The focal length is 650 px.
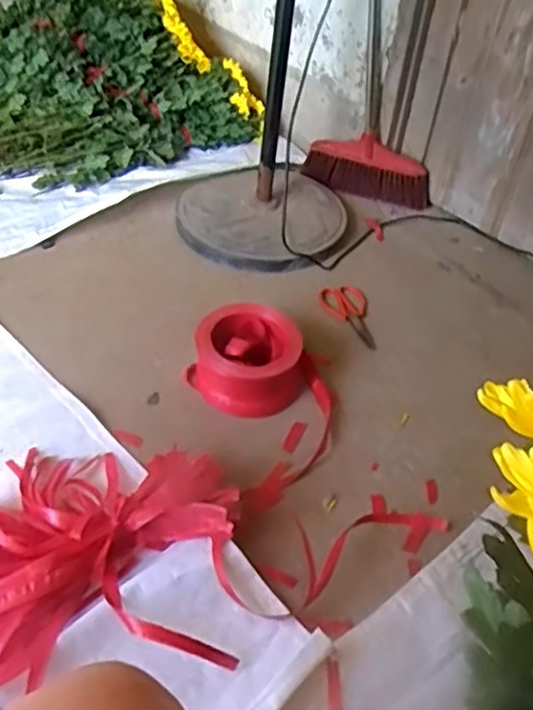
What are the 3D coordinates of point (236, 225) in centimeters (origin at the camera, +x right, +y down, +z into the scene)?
(-7.0, -30.3, 148.4)

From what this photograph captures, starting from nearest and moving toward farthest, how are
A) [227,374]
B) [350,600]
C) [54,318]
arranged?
1. [350,600]
2. [227,374]
3. [54,318]

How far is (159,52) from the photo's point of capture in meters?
1.774

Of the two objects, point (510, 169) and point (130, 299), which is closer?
point (130, 299)

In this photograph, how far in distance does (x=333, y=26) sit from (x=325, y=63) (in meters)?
0.100

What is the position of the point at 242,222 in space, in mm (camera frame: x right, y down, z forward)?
(-57, -311, 1487)

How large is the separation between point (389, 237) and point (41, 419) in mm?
943

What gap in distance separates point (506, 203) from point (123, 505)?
119.8 cm

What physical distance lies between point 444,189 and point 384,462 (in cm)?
91.5

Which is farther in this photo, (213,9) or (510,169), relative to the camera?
(213,9)

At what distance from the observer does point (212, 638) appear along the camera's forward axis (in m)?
0.922

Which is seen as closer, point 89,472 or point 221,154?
point 89,472

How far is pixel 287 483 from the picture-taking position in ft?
3.535

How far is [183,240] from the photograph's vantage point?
57.62 inches

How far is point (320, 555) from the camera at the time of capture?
38.83 inches

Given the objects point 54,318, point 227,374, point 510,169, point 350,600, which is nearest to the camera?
point 350,600

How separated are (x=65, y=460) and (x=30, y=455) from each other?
5.6 cm

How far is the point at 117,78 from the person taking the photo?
1.754 metres

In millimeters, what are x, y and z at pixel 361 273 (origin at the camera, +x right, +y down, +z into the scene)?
(218, -188, 1486)

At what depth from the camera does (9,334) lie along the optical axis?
4.088 feet

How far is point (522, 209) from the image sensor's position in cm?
158.6

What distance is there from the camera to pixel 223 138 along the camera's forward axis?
71.04 inches

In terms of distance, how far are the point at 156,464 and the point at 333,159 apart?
3.433ft
